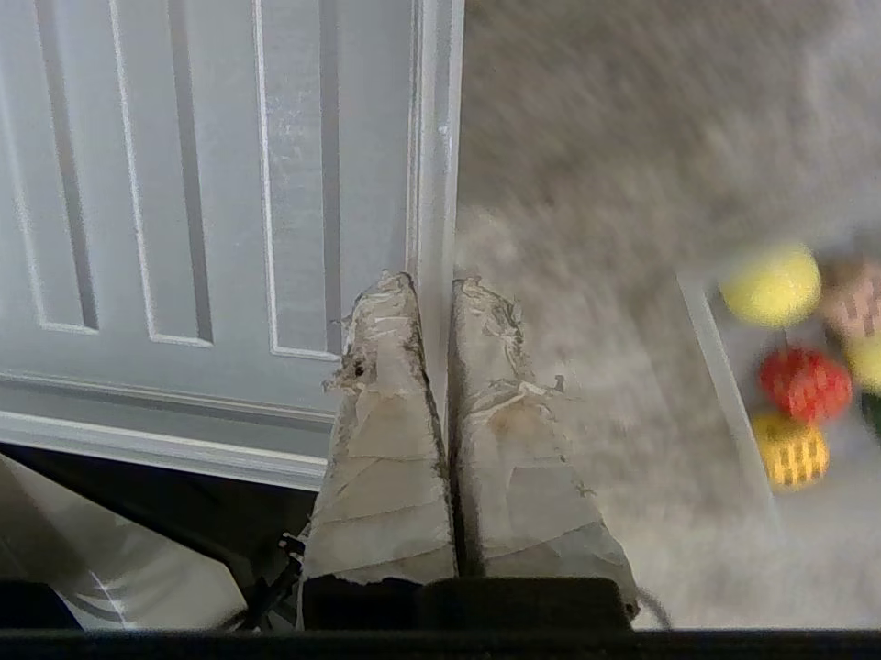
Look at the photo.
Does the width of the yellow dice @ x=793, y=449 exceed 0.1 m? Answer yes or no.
no

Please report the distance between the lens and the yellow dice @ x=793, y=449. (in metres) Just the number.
0.475

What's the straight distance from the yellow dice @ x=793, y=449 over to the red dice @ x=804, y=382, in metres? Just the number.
0.060

